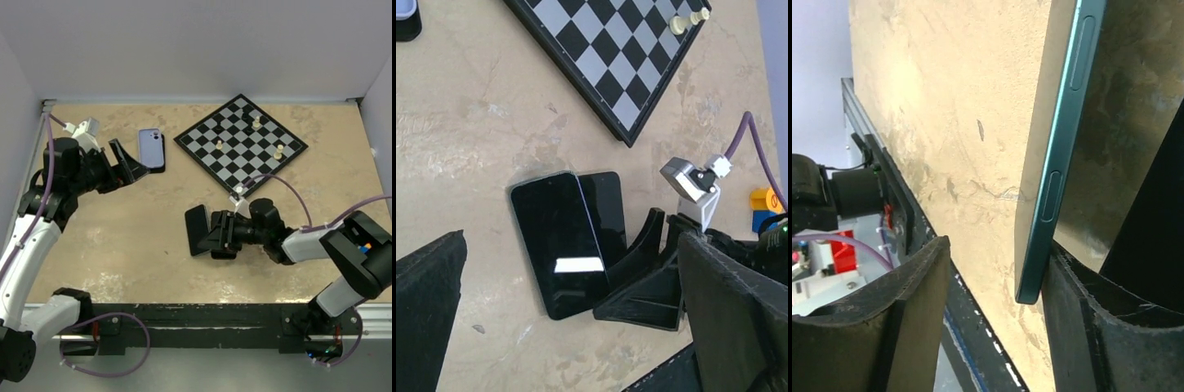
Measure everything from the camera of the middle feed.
Prompt: So is the phone at pixel column 558, row 243 left of the fingers, or right of them?
Response: Left

Prompt: I need the approach-axis distance from the fingertips to the phone at pixel column 558, row 243.
Response: 0.140 metres

